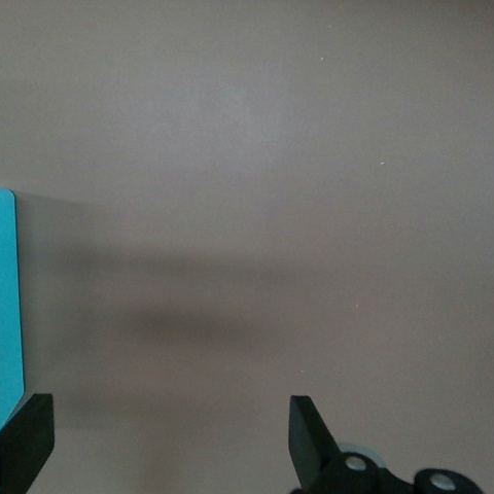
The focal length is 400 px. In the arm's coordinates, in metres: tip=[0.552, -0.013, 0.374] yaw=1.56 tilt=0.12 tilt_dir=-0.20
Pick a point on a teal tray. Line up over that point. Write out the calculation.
Teal tray: pixel (0, 298)
Where the gripper would land: (197, 238)
Error right in the picture ≈ -0.242 m
Error up in the picture ≈ -0.059 m
Picture right, in the arm's axes = (cos(yaw), sin(yaw)) = (cos(1.56), sin(1.56)) = (0.011, 1.000)
Picture up, in the arm's axes = (-sin(yaw), cos(yaw)) = (-1.000, 0.011)
Move = error right * picture right + error up * picture up = -0.242 * (0.011, 1.000) + (-0.059) * (-1.000, 0.011) = (0.056, -0.243) m
Goal = tip + move = (0.552, -0.013) + (0.056, -0.243) = (0.608, -0.256) m
Distance to move = sqrt(0.056^2 + (-0.243)^2) = 0.249 m
Lined up to begin with (within 0.02 m)? 0.249 >= 0.02, so no
